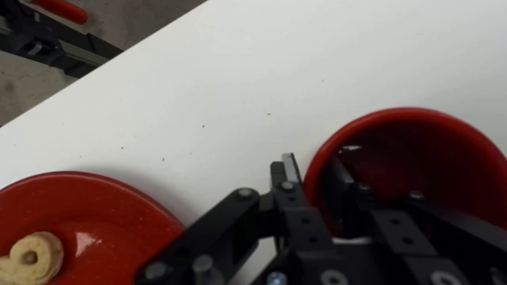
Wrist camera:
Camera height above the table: 221mm
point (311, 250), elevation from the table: 139mm
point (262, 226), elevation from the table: 96mm
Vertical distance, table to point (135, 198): 25mm
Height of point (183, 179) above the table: 0mm
